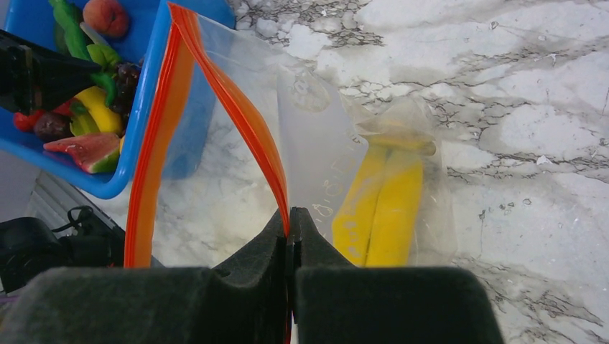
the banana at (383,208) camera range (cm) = 29
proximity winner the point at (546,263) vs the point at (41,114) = point at (546,263)
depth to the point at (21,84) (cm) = 33
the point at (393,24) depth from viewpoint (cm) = 33
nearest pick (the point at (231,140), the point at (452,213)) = point at (452,213)
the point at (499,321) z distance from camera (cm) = 26
